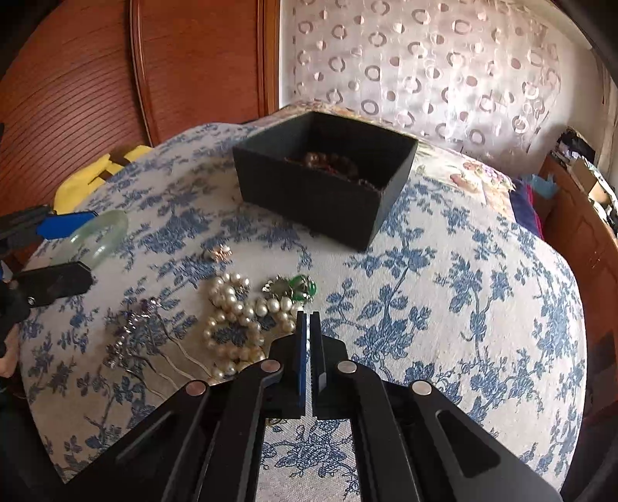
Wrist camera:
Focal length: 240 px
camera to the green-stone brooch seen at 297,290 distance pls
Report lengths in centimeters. 14.9 centimeters.
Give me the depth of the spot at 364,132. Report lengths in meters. 0.222 meters.
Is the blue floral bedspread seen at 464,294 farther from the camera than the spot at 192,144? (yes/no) No.
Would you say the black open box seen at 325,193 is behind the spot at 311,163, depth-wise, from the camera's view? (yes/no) No.
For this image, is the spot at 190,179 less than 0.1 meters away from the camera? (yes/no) No.
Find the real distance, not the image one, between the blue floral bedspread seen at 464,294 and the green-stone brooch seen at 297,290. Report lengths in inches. 5.0 inches.
